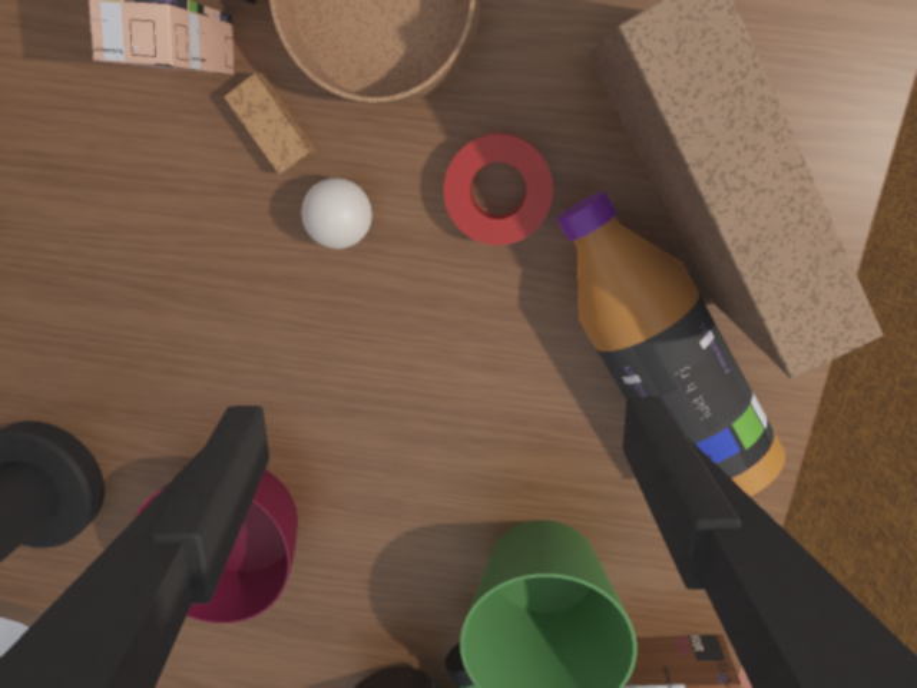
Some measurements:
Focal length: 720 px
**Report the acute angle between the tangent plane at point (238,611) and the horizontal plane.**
82 degrees

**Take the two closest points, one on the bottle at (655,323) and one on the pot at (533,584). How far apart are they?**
2.6 inches

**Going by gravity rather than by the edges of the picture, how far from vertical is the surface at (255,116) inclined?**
90 degrees

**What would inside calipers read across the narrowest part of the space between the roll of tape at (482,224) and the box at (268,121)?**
3.1 inches

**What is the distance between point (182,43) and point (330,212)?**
4.2 inches

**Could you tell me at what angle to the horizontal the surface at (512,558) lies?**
80 degrees

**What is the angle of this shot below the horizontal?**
72 degrees

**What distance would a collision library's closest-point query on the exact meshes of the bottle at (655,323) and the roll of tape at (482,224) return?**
0.3 inches

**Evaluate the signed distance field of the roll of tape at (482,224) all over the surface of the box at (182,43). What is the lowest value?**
5.3 inches

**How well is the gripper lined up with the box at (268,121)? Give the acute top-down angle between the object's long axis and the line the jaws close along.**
57 degrees

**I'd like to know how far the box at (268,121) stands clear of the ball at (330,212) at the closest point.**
0.7 inches

